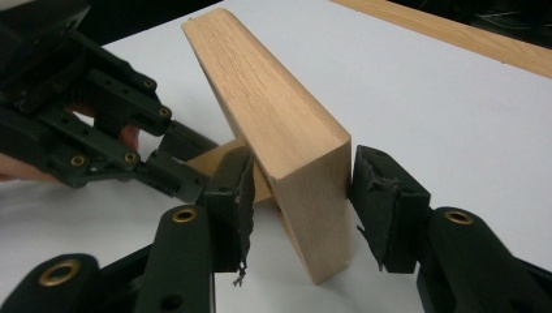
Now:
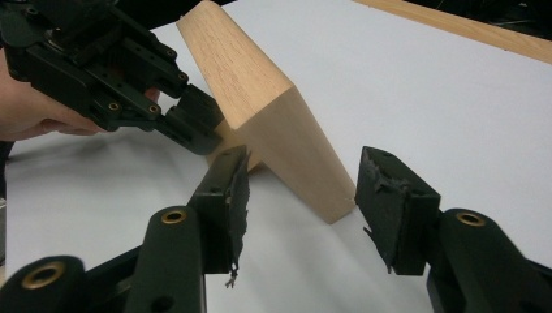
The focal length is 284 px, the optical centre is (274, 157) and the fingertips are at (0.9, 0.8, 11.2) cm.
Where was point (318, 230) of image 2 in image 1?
[308, 289]
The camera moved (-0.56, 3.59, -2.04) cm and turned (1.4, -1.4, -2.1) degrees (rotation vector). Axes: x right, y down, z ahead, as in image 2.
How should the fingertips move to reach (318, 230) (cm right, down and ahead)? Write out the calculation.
In image 1: (308, 289)
Lens distortion: small
Without the rotation = (308, 289) rotated by (-1.4, 1.4, 2.1) degrees = (310, 299)
Disparity in y = 299 − 230 = 69 px
Pixels from centre = 299 − 157 = 142 px
Depth = (focal length × move down − pixels from centre × move ahead) ÷ disparity = (284 × 3.59 − 142 × (-2.04)) ÷ 69 = (1019.56 − (-289.68)) ÷ 69 = 1309.24 ÷ 69 = 19.0 cm
Right of the camera = (x − centre x) × depth ÷ focal length = (318 − 274) × 19.0 ÷ 284 = 2.9 cm
Down from the camera = (y − centre y) × depth ÷ focal length = (230 − 157) × 19.0 ÷ 284 = 4.9 cm
From the fingertips = (right, down, depth) − fingertips = (2.9, 4.9, 19.0) − (0.9, 0.8, 11.2) = (2.0, 4.1, 7.8) cm
If I closed now, would that point be between the fingertips? no
